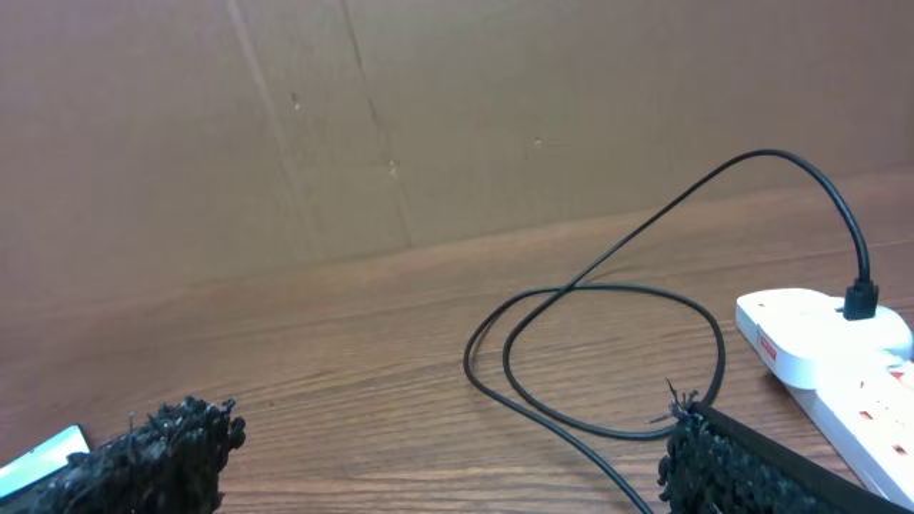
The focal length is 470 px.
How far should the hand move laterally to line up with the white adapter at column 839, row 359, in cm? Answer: right: 21 cm
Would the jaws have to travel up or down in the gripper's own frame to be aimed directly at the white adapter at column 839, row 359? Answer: down
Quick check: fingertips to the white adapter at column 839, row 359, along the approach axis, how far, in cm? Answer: 14 cm
